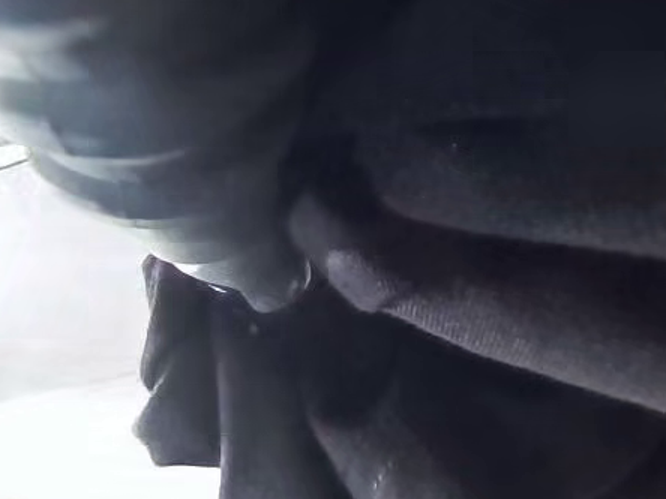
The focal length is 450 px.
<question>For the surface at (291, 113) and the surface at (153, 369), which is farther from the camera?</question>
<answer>Between the surface at (291, 113) and the surface at (153, 369), the one lying at greater depth is the surface at (153, 369).</answer>
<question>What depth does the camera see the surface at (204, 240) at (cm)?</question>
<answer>Seen from the camera, the surface at (204, 240) lies at a depth of 6.9 cm.</answer>
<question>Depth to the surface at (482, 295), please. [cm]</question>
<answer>The surface at (482, 295) lies at roughly 6.5 cm from the camera.</answer>
